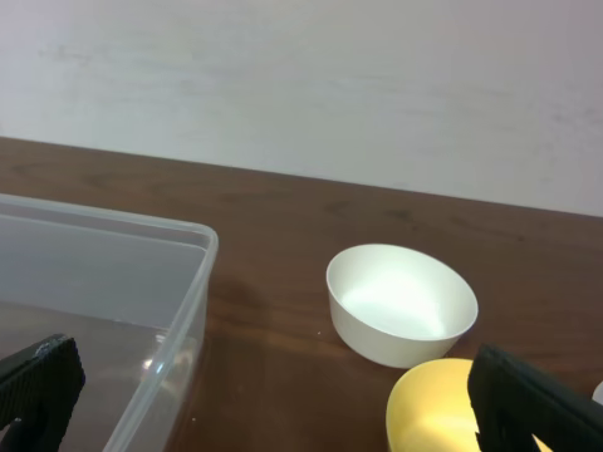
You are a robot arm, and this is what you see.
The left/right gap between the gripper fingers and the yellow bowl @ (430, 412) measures 0.108m to the right.
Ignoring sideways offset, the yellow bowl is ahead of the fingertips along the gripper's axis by 0.124m.
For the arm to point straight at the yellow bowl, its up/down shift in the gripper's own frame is 0.157m down.
